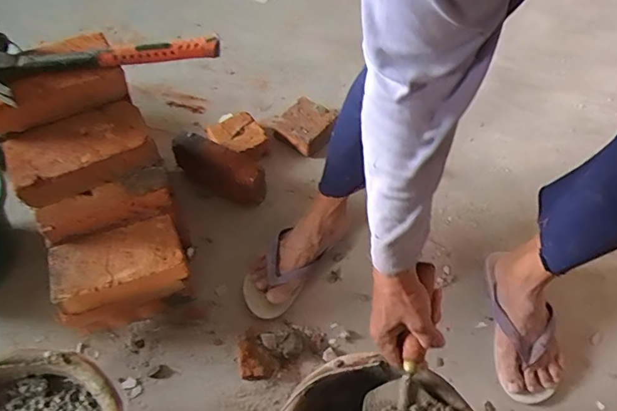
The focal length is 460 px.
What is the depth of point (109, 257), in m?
0.676
